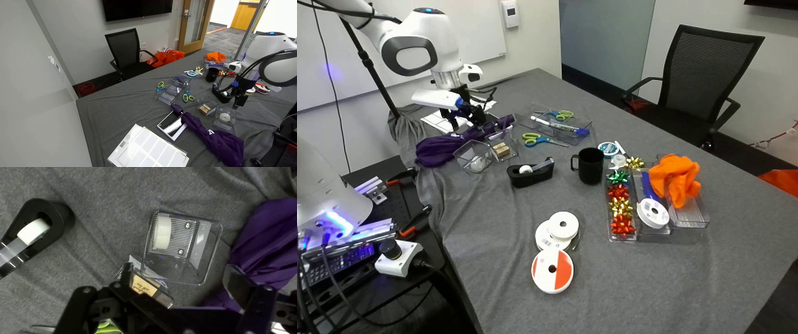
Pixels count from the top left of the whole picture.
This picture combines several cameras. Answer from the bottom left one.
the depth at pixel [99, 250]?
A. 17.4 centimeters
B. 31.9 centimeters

B.

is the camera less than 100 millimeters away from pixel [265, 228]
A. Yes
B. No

B.

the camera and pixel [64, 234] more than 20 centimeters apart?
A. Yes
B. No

A.

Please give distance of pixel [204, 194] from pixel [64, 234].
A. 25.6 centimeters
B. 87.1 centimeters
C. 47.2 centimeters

A.

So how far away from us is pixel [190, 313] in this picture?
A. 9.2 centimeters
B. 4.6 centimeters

A.

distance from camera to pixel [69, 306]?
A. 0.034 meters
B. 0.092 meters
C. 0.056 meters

B.

